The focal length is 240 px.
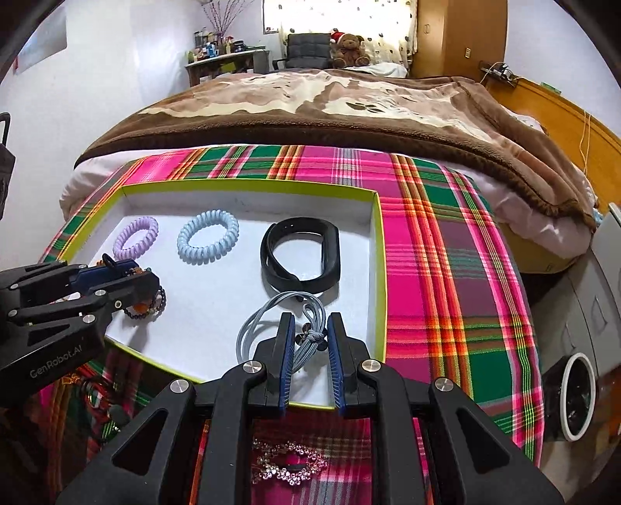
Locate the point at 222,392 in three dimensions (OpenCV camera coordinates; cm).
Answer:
(-2.6, 4.0, 6.1)

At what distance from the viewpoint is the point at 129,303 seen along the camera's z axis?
11.6cm

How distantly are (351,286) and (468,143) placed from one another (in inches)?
16.31

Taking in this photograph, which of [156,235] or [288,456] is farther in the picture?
[156,235]

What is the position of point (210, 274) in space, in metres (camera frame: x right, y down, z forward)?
(-0.071, 0.010, 0.162)

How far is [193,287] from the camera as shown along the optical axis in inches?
6.13

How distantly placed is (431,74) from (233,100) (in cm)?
162.3

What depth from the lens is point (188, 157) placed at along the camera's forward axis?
0.292 m

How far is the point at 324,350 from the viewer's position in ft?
0.398

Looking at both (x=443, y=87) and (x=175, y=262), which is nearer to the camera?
(x=175, y=262)

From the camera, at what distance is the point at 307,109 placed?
0.553 metres

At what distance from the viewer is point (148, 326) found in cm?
13.4

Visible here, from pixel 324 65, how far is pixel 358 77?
2.485 feet

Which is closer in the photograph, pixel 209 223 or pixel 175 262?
pixel 175 262

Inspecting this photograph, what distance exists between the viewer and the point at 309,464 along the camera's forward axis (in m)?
0.088

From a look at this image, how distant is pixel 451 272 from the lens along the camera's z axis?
6.35 inches

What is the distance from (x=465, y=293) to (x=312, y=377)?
0.125m
